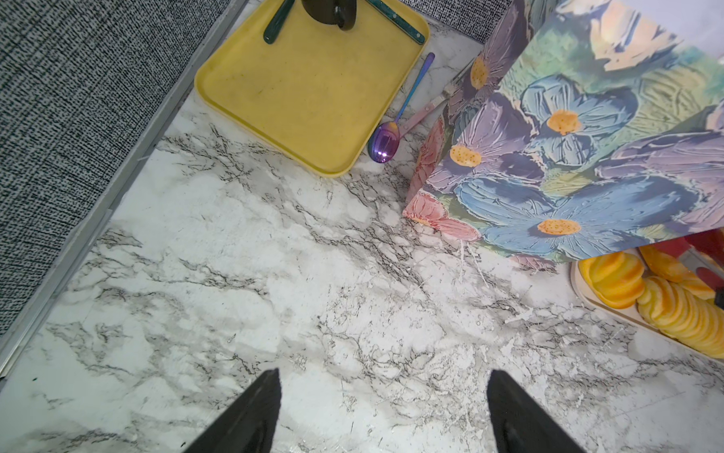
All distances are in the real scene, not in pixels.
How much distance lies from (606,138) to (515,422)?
6.77 inches

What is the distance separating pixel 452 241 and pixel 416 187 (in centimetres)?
8.9

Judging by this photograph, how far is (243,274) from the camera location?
1.032 ft

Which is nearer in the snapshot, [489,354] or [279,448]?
[279,448]

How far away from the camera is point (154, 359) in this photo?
28.6 centimetres

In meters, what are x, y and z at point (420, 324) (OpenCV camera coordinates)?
(0.073, 0.112, 0.326)

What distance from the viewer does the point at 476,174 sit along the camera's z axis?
0.228 m

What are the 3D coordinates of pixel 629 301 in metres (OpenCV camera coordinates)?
(0.361, 0.094, 0.339)

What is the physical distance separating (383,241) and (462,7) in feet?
1.364

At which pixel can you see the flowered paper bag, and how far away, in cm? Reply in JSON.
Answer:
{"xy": [592, 151], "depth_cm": 16.8}

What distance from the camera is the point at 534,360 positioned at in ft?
1.093

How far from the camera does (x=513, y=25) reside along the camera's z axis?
16.9 cm

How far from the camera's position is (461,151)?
21.2 centimetres

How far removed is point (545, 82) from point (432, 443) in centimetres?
34.1

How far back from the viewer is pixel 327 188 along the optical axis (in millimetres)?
351

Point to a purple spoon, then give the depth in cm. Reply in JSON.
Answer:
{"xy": [384, 140], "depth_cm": 36.3}

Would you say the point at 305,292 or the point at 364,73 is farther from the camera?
the point at 364,73

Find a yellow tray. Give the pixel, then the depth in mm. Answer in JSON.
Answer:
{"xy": [311, 87], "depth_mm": 381}

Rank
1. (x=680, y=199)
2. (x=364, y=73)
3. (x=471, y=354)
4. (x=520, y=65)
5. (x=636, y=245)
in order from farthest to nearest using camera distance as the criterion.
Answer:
(x=364, y=73)
(x=471, y=354)
(x=636, y=245)
(x=680, y=199)
(x=520, y=65)

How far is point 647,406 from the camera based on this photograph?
1.108 feet
